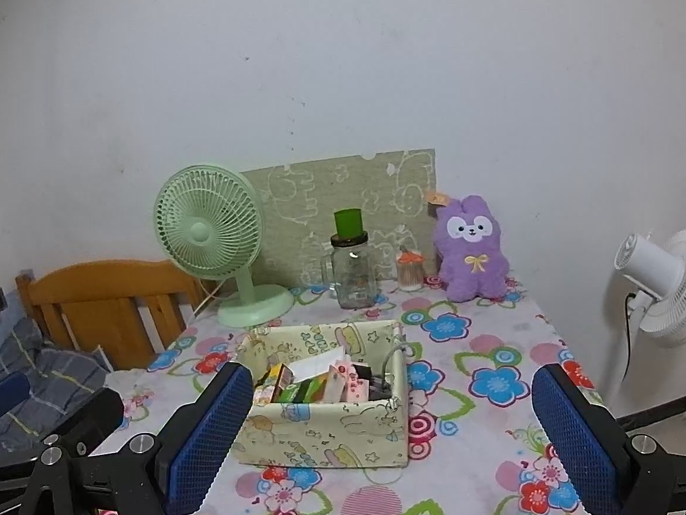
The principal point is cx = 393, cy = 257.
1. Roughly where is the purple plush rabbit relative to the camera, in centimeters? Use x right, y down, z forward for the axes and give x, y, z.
(15.4, 0.3, 66.6)
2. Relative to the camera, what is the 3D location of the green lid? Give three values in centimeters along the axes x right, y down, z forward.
(-7.6, -7.4, 65.8)
